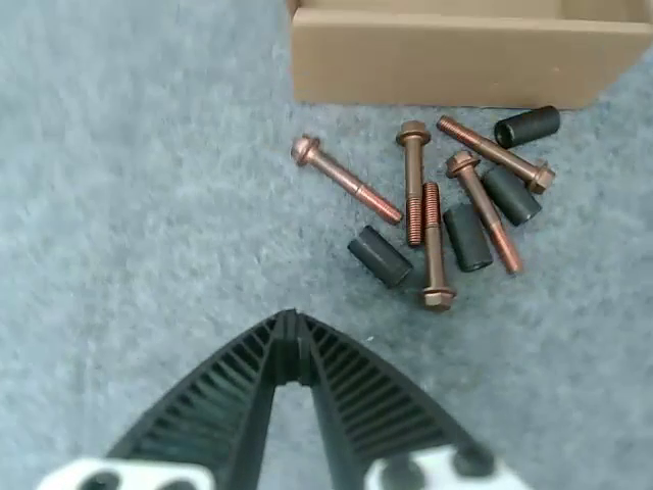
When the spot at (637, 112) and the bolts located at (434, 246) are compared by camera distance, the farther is the spot at (637, 112).
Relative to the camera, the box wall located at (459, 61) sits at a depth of 25 cm.
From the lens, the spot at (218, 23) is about 31 cm away.
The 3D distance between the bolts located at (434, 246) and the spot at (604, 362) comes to 11 cm.
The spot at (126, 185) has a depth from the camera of 27 cm.
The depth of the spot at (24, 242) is 25 cm.
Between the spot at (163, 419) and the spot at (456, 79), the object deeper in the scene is the spot at (456, 79).
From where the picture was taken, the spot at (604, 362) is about 25 cm away.
